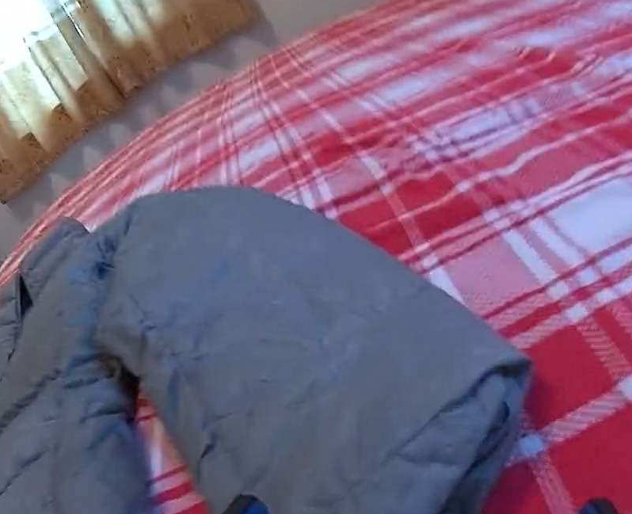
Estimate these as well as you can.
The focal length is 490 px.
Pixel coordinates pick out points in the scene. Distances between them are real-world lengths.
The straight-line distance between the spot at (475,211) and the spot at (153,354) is 17.8 cm.
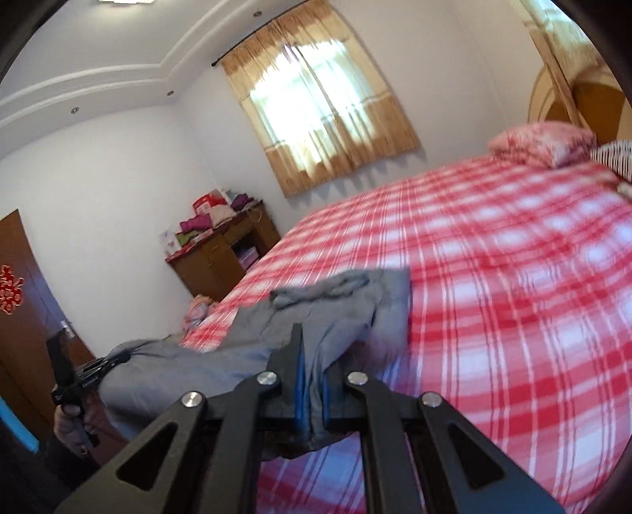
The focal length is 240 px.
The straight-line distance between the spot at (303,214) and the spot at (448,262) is 234.5 cm.
